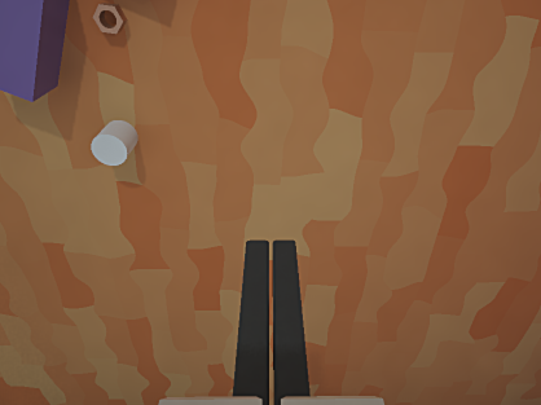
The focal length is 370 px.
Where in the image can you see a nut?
(102, 22)

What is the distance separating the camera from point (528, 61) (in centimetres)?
24.8

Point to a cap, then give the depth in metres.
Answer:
(114, 142), 0.255 metres

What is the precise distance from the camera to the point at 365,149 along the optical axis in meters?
0.287

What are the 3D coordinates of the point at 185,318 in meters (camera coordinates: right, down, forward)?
(-0.092, 0.126, 0.406)

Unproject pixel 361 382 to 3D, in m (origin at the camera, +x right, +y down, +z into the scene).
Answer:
(0.117, 0.229, 0.479)

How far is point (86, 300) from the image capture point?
38.8 centimetres

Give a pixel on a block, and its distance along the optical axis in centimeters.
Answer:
(17, 23), 20.5 centimeters

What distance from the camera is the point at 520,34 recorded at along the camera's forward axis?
0.782ft

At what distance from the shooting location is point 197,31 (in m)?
0.237

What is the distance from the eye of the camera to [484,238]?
0.340 metres

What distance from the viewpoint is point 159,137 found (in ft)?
0.923

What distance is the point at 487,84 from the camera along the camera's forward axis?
0.846 ft
